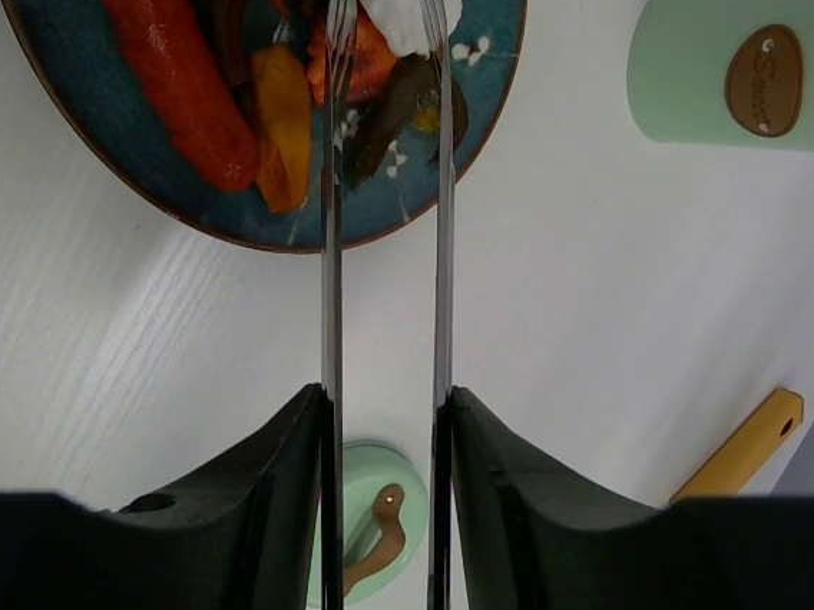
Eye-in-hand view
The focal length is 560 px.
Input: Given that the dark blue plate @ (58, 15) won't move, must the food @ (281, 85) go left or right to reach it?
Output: Left.
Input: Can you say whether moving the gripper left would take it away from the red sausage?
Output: No.
